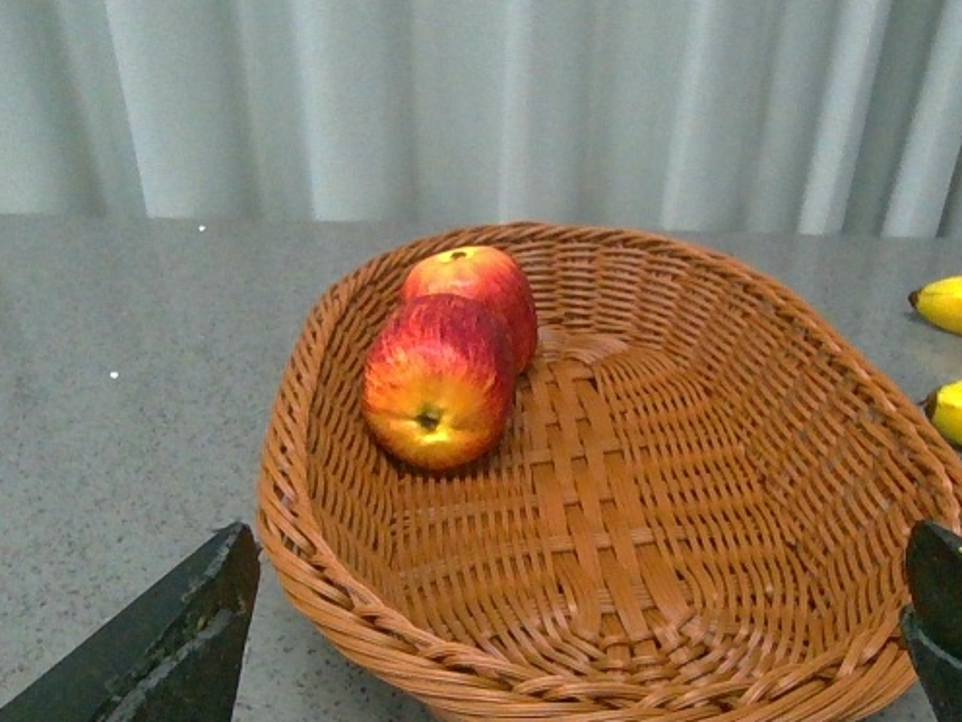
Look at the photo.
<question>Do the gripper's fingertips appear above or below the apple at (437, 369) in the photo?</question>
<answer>The gripper's fingertips appear below the apple at (437, 369) in the photo.</answer>
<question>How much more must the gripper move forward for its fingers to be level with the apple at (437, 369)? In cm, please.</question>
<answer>19.0 cm forward.</answer>
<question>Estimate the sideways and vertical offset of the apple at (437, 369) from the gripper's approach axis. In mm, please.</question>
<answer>Move the gripper 34 mm to the left and 84 mm down.</answer>
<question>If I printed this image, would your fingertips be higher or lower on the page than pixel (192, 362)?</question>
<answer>The fingertips are lower in the image.</answer>
